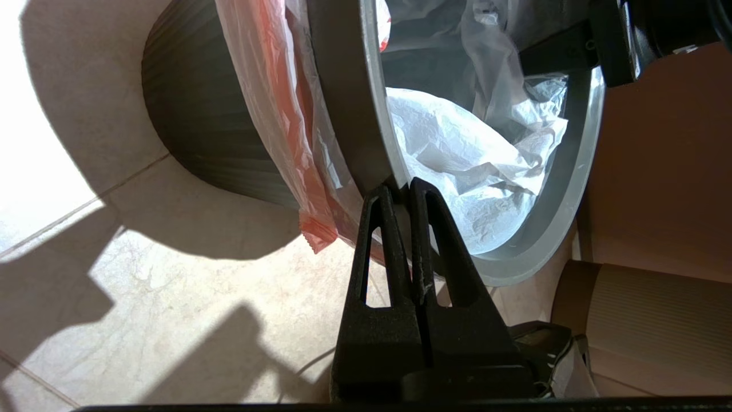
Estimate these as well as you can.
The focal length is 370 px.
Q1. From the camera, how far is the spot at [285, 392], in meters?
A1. 0.460 m.

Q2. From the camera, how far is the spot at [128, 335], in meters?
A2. 0.328 m.

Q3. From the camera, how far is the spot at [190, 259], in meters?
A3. 0.358 m.

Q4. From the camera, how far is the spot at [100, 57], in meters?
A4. 0.291 m.

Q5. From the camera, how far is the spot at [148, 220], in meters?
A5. 0.328 m.

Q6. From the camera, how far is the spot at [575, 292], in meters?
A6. 1.161 m.

